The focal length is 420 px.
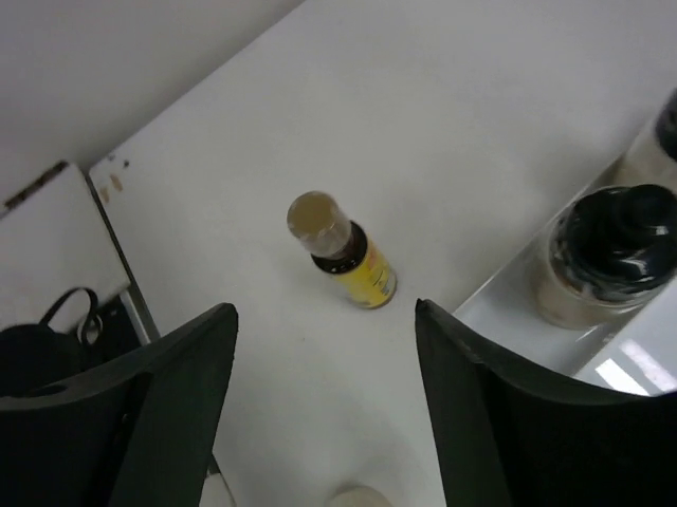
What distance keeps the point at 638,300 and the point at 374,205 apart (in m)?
0.210

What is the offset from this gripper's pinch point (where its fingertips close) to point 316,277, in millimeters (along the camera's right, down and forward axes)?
(-16, -1, 217)

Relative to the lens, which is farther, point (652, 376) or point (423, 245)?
point (423, 245)

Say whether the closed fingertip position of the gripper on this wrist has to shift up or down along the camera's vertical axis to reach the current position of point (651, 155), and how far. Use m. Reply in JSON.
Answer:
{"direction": "up", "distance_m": 0.078}

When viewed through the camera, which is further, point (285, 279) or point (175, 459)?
point (285, 279)

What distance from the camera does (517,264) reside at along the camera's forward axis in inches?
12.59

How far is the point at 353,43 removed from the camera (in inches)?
17.19

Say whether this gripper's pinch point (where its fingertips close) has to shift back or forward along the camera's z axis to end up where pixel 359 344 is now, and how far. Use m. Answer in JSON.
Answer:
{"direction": "forward", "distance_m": 0.188}

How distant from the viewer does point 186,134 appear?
0.462 m

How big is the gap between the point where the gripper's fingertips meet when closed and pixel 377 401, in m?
0.197

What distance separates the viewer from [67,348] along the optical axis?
0.287 metres

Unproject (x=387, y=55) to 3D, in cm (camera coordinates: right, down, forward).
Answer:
(4.7, -20.3, 41.9)

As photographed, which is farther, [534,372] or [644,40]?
[644,40]

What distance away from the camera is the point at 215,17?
1.502 feet

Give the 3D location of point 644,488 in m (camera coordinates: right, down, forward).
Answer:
(0.029, 0.022, 0.040)

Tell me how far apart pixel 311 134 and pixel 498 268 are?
8.64 inches

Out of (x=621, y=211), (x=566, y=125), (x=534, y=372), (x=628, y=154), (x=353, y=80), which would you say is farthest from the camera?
(x=353, y=80)

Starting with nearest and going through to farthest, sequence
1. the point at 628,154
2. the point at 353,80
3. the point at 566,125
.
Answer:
the point at 628,154 → the point at 566,125 → the point at 353,80

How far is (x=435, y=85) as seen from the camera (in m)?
0.393

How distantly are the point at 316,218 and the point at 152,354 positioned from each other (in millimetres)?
126

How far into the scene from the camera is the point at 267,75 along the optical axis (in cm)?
45.7

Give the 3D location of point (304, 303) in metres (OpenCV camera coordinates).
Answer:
(-0.031, 0.041, 0.361)

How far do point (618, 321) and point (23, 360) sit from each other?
0.398m

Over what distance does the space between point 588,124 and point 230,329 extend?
34.4cm

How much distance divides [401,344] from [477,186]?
0.147 m

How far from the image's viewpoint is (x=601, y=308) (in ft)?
0.791

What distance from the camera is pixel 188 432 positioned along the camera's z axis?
0.320ft
